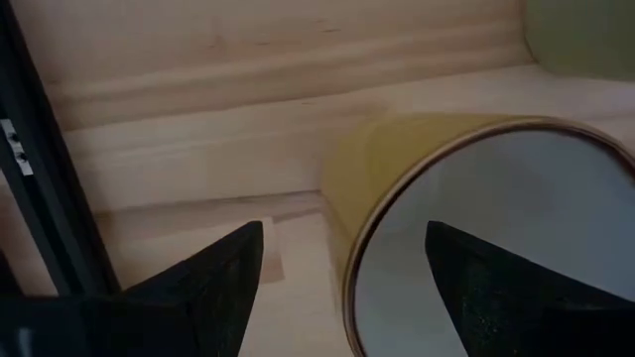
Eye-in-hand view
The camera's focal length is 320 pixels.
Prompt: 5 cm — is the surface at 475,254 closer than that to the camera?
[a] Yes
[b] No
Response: b

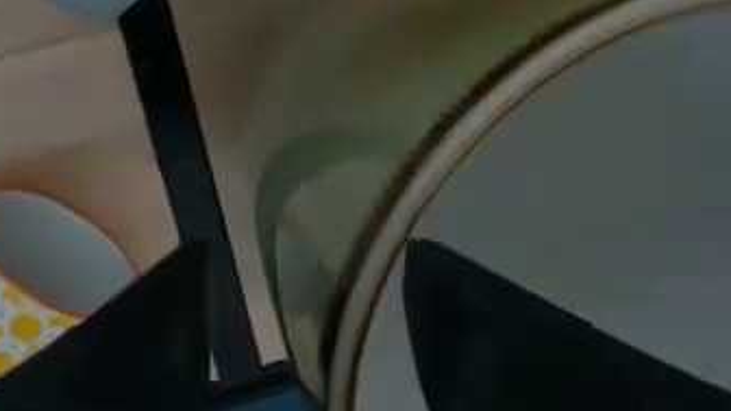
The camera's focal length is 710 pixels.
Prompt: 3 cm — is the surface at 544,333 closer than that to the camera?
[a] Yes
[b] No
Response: b

